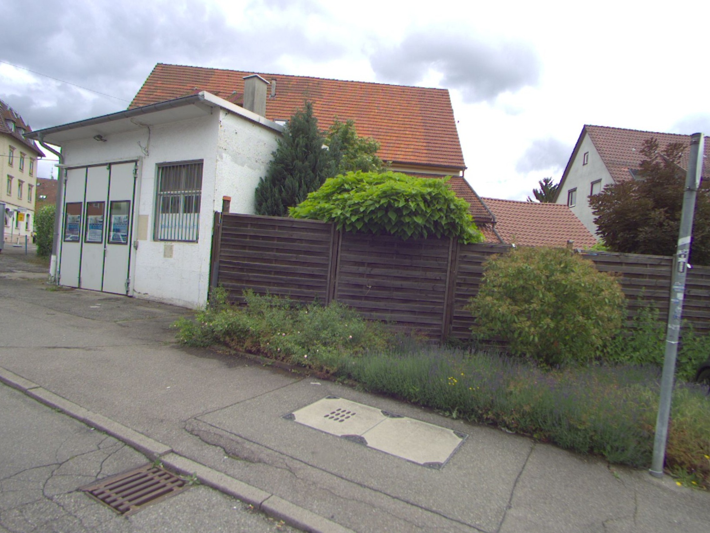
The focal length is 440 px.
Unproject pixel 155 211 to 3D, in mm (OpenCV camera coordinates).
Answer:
(-4803, -1277, 10681)

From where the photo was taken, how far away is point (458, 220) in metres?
6.61

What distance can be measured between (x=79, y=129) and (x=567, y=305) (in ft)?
40.2

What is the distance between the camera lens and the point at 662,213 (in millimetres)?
7344

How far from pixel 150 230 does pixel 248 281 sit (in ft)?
16.7

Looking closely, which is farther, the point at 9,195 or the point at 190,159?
the point at 9,195

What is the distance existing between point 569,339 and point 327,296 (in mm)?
3436

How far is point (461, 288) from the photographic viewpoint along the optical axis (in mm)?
6907

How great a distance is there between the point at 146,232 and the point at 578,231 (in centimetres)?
1803

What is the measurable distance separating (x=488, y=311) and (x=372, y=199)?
7.38ft

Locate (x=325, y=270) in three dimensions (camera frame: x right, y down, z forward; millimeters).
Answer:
(-461, 67, 6858)

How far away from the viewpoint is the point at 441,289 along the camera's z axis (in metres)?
6.89

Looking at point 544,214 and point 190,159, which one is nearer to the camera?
point 190,159

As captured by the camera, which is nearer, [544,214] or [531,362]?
[531,362]

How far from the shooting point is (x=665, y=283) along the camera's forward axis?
23.2 feet

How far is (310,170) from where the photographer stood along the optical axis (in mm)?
10509

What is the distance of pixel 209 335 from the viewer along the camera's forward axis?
6.52 meters

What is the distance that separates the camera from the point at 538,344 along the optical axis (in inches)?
202

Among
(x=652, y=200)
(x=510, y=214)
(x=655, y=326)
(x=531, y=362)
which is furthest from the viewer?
(x=510, y=214)

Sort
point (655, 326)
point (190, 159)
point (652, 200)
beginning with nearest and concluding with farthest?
point (655, 326) → point (652, 200) → point (190, 159)

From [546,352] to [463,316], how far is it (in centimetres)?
149

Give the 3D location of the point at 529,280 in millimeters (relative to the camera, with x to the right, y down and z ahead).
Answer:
(2149, 159, 5368)

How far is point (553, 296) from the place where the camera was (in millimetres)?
5787
